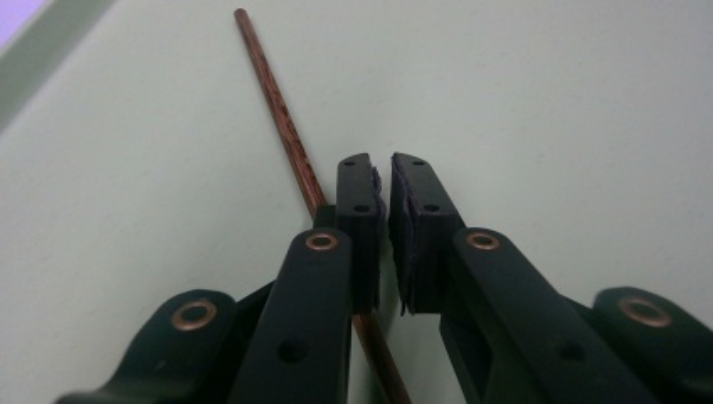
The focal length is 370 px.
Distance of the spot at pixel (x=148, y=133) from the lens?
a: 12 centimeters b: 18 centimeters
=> a
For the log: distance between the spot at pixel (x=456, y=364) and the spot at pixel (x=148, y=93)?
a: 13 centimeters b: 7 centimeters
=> a
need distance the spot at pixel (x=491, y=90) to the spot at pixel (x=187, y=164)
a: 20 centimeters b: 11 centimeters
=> b
